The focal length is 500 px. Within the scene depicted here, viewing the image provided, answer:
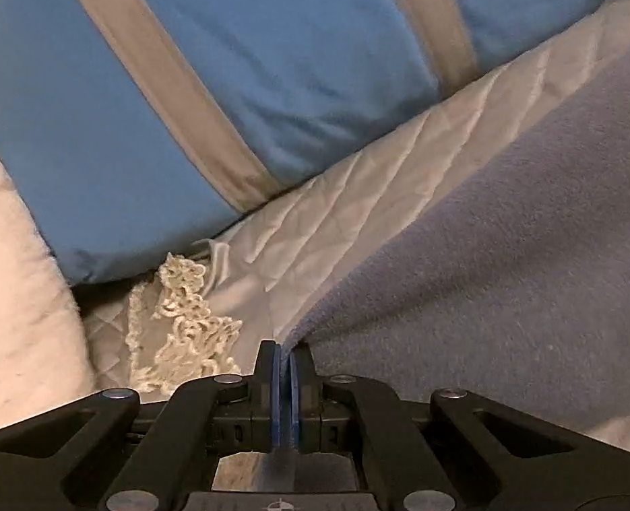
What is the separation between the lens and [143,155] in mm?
381

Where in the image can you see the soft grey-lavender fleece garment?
(587, 217)

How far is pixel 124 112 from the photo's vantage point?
368mm

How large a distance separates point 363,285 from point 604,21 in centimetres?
35.3

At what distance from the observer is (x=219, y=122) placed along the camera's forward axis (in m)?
0.378

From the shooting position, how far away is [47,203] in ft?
1.262

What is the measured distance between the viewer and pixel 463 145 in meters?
0.358

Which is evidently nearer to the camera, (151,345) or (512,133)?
(512,133)

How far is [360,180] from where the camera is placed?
0.399m

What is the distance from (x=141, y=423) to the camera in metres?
0.092

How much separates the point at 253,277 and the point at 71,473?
32.6cm

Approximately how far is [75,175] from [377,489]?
38.8 cm

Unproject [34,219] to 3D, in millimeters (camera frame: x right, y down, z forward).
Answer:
(-242, -30, 387)

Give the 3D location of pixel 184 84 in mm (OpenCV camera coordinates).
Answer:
(-100, -132, 364)

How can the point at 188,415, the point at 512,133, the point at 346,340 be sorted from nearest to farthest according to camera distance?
the point at 188,415
the point at 346,340
the point at 512,133

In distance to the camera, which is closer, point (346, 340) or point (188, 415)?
point (188, 415)

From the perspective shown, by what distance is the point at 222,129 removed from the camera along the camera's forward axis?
0.381 metres

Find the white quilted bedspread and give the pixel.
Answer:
[418,163]

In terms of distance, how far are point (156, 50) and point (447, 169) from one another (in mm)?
239
